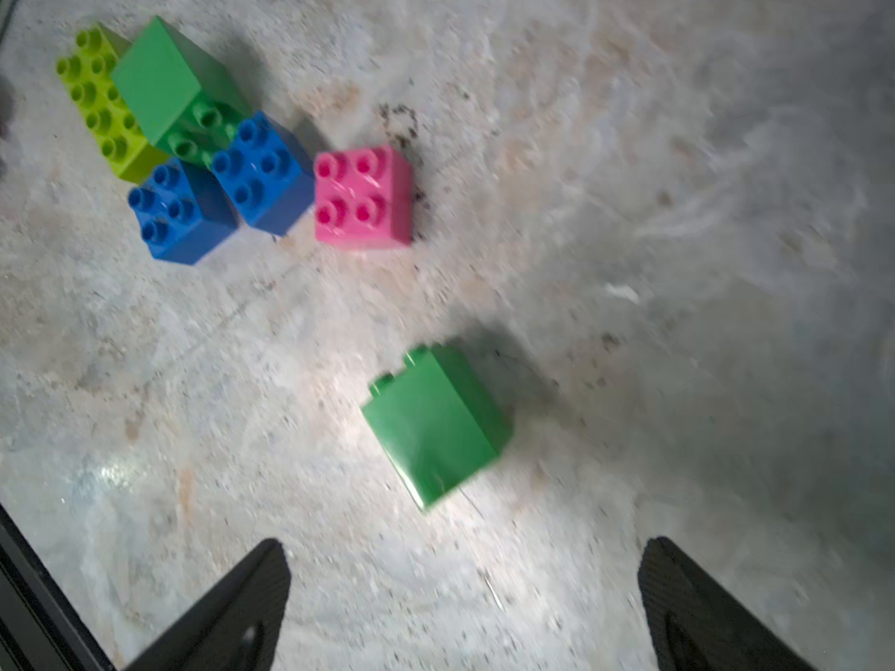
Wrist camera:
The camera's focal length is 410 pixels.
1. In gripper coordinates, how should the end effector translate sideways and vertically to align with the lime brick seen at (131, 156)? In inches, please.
The alignment correction needed for the lime brick seen at (131, 156) in the tool frame is 6 in to the left and 3 in up.
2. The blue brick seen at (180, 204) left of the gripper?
yes
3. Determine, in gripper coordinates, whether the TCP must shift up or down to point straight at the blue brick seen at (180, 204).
Move up.
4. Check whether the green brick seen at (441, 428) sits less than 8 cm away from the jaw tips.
yes
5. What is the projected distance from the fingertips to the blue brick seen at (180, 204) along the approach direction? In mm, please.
About 111 mm, forward only.
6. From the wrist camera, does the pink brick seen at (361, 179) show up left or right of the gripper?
Left!
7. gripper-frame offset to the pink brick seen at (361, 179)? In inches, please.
Move the gripper 1 in to the left, 3 in up and 4 in forward.
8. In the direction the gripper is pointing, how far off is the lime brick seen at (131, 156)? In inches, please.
Around 5 in to go.
